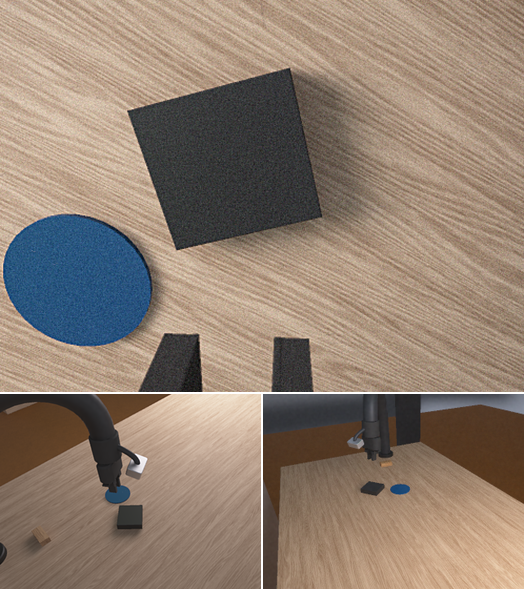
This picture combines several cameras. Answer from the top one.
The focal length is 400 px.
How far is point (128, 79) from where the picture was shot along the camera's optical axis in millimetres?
213

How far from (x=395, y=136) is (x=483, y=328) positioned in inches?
5.53

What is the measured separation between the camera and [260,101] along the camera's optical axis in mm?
193

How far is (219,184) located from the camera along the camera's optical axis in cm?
20.5

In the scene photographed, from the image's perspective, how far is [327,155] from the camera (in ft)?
0.725

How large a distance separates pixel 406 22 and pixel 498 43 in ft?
0.158

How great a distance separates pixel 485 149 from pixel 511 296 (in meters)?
0.097

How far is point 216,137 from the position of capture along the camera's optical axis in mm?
198

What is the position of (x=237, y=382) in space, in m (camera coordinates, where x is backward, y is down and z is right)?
(-0.265, 0.128, -0.017)

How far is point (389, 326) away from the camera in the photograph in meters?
0.249

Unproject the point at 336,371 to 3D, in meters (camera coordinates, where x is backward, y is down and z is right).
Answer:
(-0.260, 0.119, 0.050)

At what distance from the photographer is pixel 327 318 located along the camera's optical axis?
24.9 centimetres

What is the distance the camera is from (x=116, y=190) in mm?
230

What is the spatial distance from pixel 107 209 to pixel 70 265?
4.3cm

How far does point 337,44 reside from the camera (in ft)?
0.674

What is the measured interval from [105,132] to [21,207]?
0.070 metres

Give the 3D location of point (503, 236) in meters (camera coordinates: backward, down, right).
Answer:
(-0.231, 0.024, 0.143)
